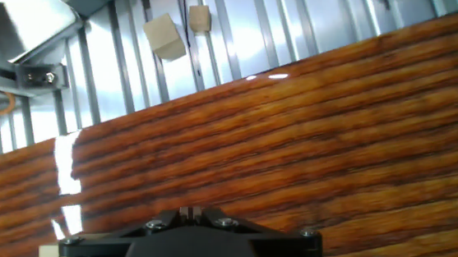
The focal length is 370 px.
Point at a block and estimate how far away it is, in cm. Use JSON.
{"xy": [168, 48], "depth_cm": 37.8}
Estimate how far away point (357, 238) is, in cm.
34.9
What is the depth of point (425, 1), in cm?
36.2
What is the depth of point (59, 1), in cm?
41.1
